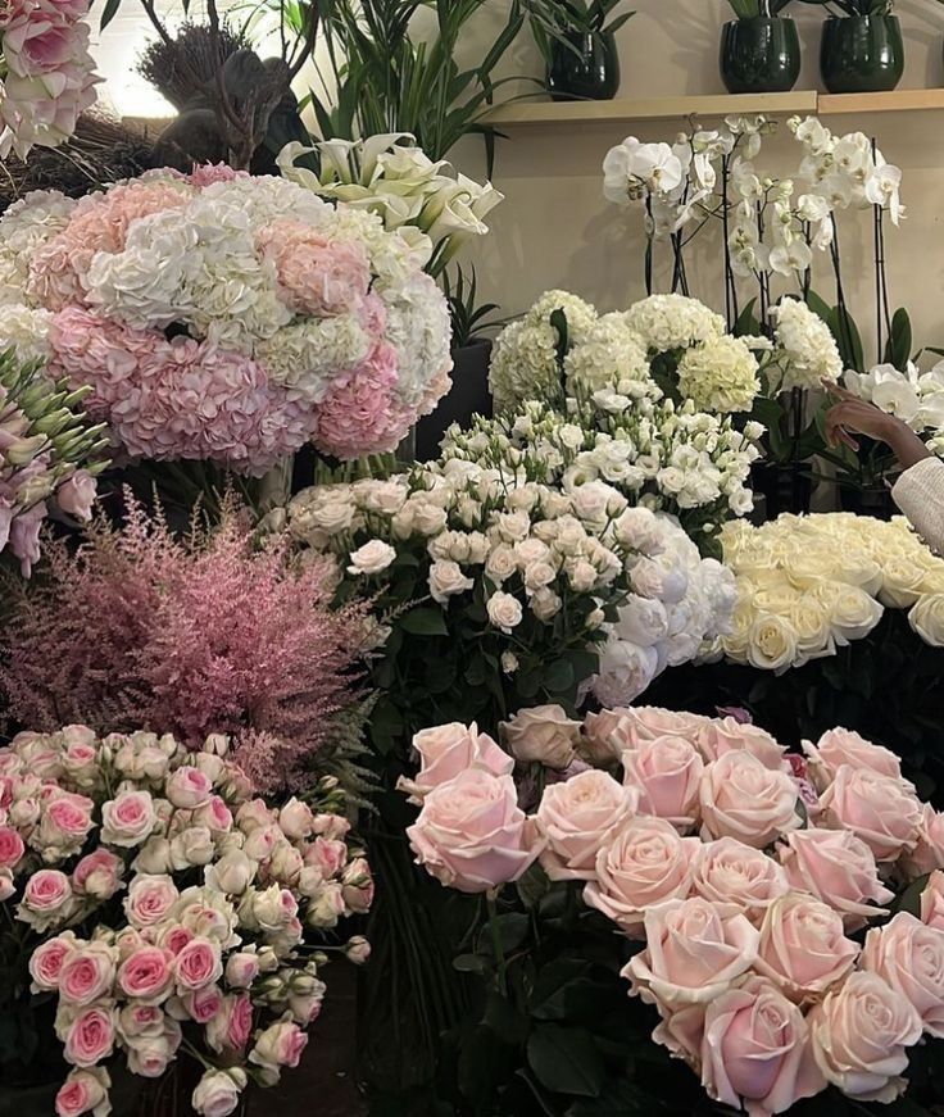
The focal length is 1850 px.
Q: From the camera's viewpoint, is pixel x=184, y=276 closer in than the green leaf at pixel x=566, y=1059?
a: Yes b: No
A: b
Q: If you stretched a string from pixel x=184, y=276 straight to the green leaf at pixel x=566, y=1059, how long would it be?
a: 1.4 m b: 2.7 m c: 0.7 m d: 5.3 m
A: c
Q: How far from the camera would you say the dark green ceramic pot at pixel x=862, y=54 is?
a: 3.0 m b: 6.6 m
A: a
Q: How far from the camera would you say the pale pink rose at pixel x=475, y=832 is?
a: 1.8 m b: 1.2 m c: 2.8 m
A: b
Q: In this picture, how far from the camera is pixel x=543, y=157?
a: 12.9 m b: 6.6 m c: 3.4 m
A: c
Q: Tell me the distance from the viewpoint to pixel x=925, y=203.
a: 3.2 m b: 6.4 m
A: a
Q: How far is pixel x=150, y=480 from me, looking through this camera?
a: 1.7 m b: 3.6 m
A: a
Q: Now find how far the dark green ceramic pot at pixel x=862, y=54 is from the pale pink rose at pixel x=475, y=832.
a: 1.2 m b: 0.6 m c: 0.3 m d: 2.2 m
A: d
